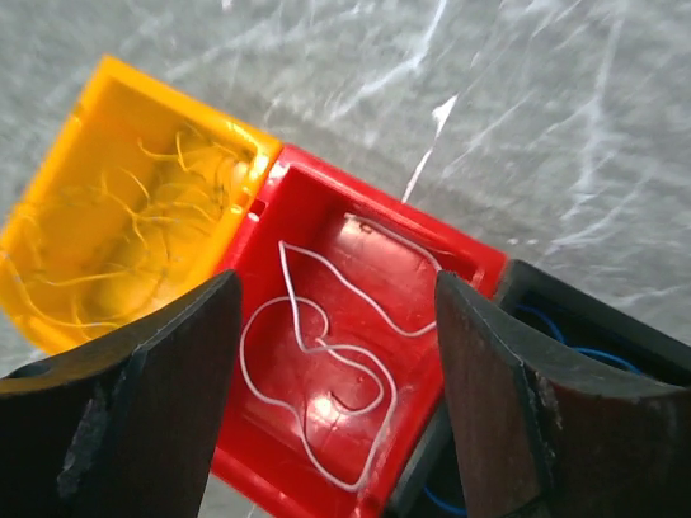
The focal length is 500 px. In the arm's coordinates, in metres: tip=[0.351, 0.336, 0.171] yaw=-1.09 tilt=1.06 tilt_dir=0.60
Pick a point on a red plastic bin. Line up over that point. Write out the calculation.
Red plastic bin: at (308, 197)
Going straight down, the gripper lands at: (402, 296)
Gap right in the image ≈ -0.046 m
Gap up in the image ≈ 0.054 m
Image right, in the arm's axes = (cos(yaw), sin(yaw)) = (cos(-1.09), sin(-1.09)) = (0.462, -0.887)
Image up, in the arm's axes = (-sin(yaw), cos(yaw)) = (0.887, 0.462)
Move = gap right * image right + gap up * image up = -0.046 * (0.462, -0.887) + 0.054 * (0.887, 0.462) = (0.027, 0.066) m
Target = tip + move = (0.351, 0.336) + (0.027, 0.066) = (0.378, 0.402) m
Length of the move = sqrt(0.027^2 + 0.066^2) = 0.071 m
Lined up to begin with (within 0.02 m)? 0.071 >= 0.02, so no
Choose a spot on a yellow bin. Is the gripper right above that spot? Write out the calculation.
Yellow bin: at (132, 210)
Going straight down, the gripper lands at: (402, 296)
Gap right in the image ≈ -0.176 m
Gap up in the image ≈ 0.057 m
Image right, in the arm's axes = (cos(yaw), sin(yaw)) = (cos(-1.09), sin(-1.09)) = (0.462, -0.887)
Image up, in the arm's axes = (-sin(yaw), cos(yaw)) = (0.887, 0.462)
Move = gap right * image right + gap up * image up = -0.176 * (0.462, -0.887) + 0.057 * (0.887, 0.462) = (-0.031, 0.182) m
Target = tip + move = (0.351, 0.336) + (-0.031, 0.182) = (0.320, 0.518) m
Length of the move = sqrt((-0.031)^2 + 0.182^2) = 0.185 m
Lined up (within 0.02 m)? 0.185 >= 0.02, so no
